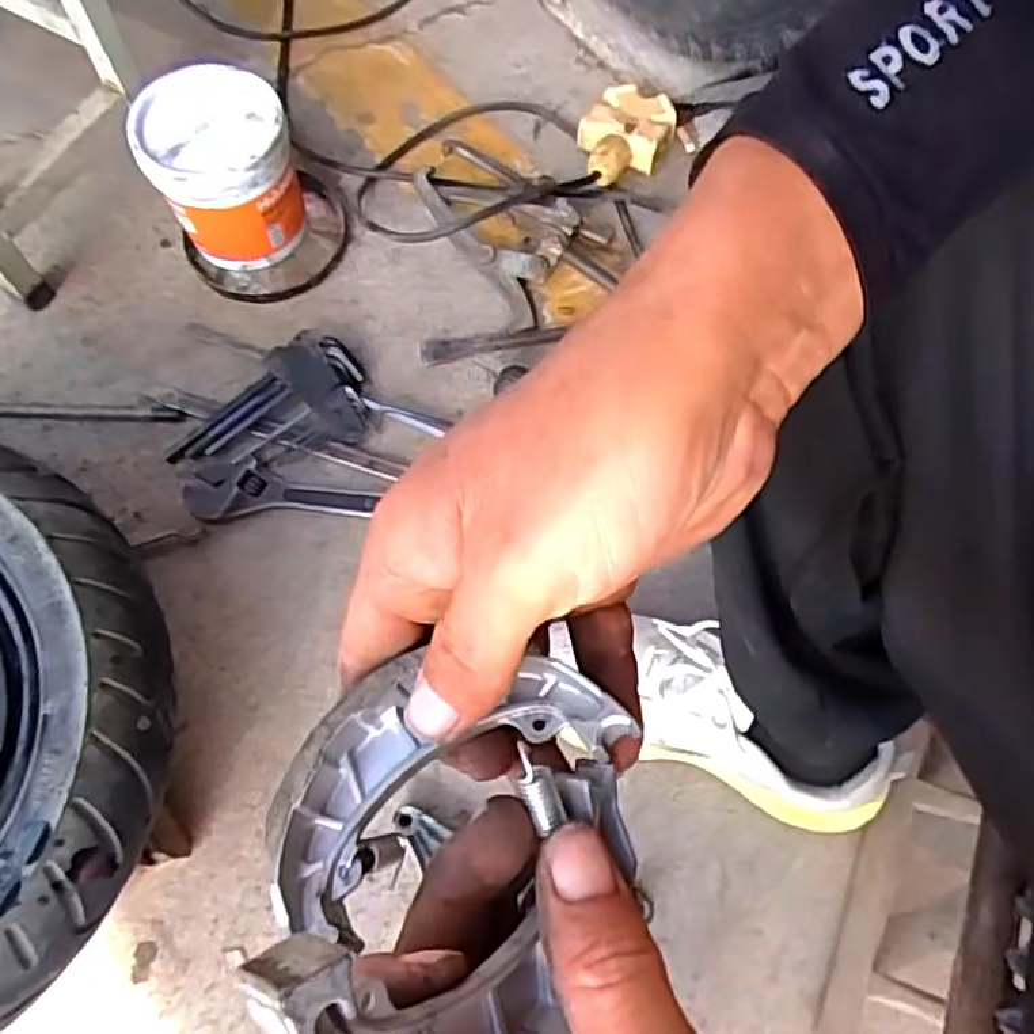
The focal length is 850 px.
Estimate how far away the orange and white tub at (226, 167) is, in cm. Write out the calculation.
Opposite edges: (218, 63), (218, 268)
True span ≈ 17.6 cm
Span in pixels = 268 - 63 = 205 px
Distance = focal length × true span / span in pixels = 850 × 17.6 / 205 = 73.0 cm
